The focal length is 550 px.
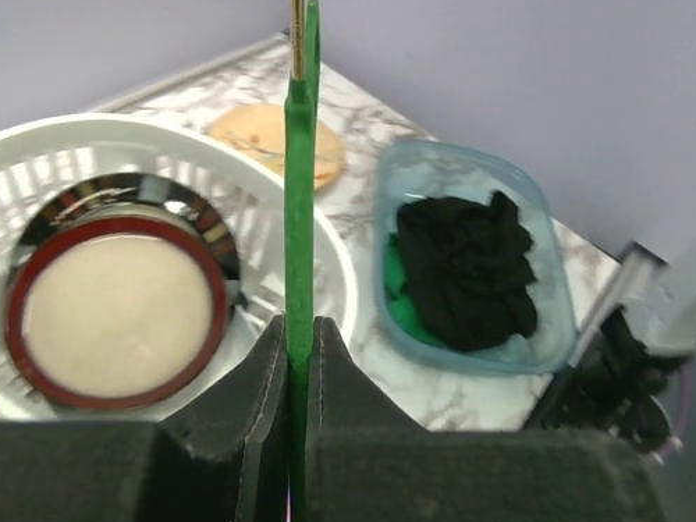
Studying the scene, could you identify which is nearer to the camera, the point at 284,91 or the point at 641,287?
the point at 641,287

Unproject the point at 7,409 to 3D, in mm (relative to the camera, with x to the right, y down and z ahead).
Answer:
(-233, 102, 361)

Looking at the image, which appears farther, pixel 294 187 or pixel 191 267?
pixel 191 267

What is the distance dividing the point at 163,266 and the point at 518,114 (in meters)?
0.631

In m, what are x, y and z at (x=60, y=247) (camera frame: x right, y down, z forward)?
(-0.282, -0.014, 0.520)

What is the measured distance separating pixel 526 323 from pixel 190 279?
0.397 metres

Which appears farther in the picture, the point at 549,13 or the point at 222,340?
the point at 549,13

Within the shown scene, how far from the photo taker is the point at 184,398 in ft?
1.641

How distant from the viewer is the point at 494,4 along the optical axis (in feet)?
2.713

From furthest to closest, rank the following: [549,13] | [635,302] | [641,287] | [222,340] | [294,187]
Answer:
[641,287] → [549,13] → [635,302] → [222,340] → [294,187]

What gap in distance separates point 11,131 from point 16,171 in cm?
4.4

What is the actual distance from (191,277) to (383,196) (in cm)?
32.5

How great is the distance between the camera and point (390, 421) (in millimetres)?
80

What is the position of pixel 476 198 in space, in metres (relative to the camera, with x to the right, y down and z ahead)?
(0.200, -0.098, 0.860)

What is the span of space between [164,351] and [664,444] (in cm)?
59.8

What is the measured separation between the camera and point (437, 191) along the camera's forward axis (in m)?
0.866

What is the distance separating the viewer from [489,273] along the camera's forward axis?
653 millimetres

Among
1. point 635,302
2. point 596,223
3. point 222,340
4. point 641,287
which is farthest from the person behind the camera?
point 596,223

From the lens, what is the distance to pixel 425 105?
99.1 cm

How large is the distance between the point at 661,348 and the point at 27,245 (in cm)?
64.1

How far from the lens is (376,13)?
0.954 meters

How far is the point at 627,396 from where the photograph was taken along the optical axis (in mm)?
643

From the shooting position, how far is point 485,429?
2.065 feet
